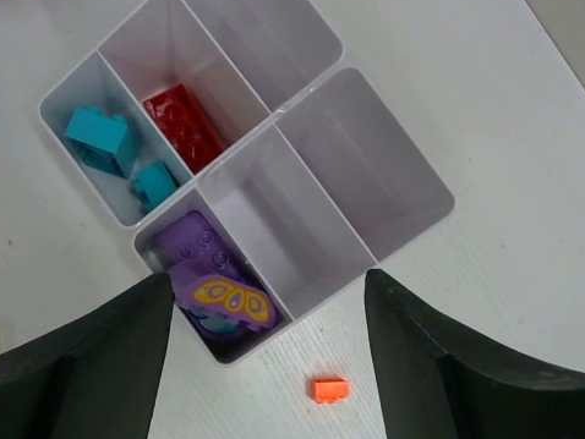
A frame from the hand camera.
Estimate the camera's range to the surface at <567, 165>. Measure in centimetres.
Looks like 42.3 centimetres.
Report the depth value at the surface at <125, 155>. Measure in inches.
The surface at <125, 155> sits about 12.2 inches away.
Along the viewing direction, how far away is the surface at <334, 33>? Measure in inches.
That's 9.8 inches.
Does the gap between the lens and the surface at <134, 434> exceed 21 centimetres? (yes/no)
no
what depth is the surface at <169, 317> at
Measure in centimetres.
Depth: 14.4 centimetres.
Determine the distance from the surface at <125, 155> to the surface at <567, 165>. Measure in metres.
Estimated: 0.366 metres.
